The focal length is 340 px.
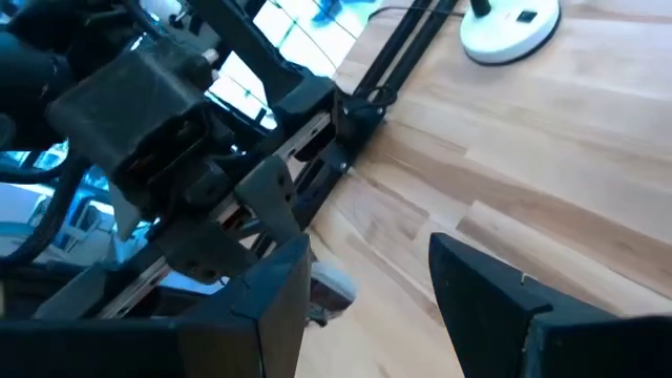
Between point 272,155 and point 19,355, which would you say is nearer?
point 19,355

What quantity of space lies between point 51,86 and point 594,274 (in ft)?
1.434

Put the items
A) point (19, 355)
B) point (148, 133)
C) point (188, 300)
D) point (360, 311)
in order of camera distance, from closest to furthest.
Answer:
point (19, 355) < point (148, 133) < point (360, 311) < point (188, 300)

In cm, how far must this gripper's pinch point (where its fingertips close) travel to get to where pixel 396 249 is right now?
36.8

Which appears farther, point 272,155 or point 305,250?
point 272,155

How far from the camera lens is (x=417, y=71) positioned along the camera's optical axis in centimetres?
57.2

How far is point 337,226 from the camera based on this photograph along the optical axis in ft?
1.795

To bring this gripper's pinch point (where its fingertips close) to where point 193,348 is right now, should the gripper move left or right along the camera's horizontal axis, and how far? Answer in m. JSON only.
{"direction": "left", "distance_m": 0.027}

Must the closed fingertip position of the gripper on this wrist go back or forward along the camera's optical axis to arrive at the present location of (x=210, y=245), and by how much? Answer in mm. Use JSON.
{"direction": "forward", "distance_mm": 56}

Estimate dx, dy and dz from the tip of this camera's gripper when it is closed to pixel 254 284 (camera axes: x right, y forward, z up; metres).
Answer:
(-0.029, -0.038, -0.001)

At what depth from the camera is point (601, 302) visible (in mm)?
315

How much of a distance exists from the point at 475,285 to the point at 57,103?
0.157 m

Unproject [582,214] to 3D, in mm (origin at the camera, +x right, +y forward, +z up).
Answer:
(248, 351, -26)

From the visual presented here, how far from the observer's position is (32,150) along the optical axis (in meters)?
0.169

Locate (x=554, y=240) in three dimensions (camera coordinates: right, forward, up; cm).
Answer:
(22.4, 35.7, -5.4)

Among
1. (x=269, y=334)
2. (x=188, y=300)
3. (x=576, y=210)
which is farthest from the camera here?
(x=188, y=300)

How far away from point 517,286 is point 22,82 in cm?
21.1

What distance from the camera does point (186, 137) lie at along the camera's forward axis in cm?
16.0

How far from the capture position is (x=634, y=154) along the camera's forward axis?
343 mm

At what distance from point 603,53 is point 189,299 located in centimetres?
64.2

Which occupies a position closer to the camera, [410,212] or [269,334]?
[269,334]

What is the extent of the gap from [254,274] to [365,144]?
514mm

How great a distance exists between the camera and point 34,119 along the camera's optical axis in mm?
160

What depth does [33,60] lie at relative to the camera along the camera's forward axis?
0.161 metres

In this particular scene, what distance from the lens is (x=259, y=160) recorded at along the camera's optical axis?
0.627 feet

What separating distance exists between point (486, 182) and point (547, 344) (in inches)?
15.81

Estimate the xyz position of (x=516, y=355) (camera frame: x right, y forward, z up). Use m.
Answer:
(0.032, 0.063, -0.031)
